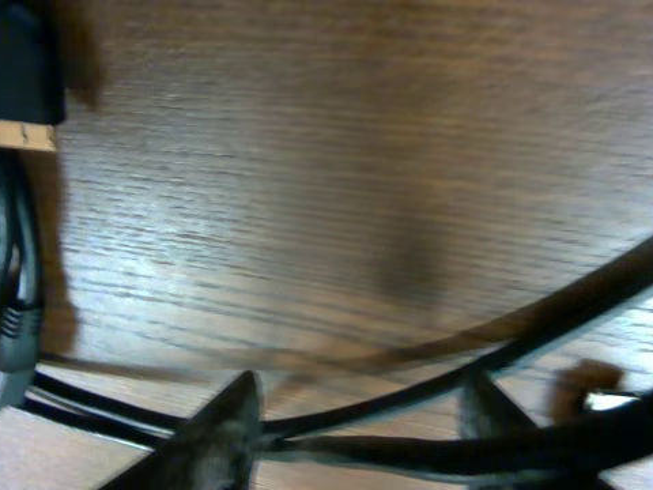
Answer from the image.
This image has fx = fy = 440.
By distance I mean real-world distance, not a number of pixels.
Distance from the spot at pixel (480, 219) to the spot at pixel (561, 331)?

3.4 cm

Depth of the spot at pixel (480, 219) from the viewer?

9.2 cm

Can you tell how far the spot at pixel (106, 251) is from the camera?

12.8 cm

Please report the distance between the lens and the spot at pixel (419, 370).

12.0 cm

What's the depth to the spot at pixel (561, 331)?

9.8 cm

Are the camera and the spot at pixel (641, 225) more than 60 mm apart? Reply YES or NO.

YES

